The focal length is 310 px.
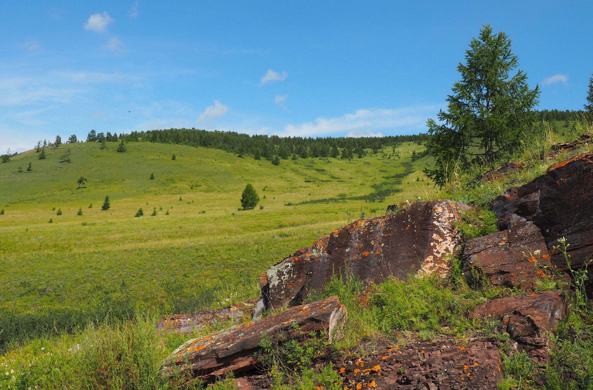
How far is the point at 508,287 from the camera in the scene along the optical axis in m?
4.19

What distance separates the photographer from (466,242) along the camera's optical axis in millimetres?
5145

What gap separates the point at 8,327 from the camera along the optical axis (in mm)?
9844

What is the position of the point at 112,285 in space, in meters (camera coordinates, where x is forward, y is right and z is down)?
(17.34, -10.36, 5.09)

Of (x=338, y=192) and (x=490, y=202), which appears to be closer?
(x=490, y=202)

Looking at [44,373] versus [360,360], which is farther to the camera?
[44,373]

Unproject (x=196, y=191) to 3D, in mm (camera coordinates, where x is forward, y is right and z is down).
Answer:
(78500, -25431, -1002)

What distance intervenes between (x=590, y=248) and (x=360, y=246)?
342 centimetres

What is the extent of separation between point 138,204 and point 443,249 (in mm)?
67460

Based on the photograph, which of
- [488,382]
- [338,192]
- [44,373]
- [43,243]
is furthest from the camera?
[338,192]

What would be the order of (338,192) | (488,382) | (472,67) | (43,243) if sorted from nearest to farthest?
(488,382)
(472,67)
(43,243)
(338,192)

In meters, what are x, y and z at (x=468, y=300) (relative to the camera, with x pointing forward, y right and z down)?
(4.14, 2.31, 1.42)

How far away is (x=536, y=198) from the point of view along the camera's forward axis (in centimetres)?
484

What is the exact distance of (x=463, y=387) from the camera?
116 inches

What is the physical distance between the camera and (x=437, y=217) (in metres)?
5.68

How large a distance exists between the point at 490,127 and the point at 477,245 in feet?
41.0

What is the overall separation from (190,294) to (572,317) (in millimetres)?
14576

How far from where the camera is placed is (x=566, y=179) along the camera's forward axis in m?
4.48

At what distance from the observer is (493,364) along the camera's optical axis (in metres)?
3.09

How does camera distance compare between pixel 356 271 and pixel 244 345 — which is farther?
pixel 356 271

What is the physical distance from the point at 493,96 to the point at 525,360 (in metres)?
16.6

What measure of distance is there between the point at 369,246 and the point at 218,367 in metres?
3.49

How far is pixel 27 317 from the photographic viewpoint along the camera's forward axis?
10953 mm
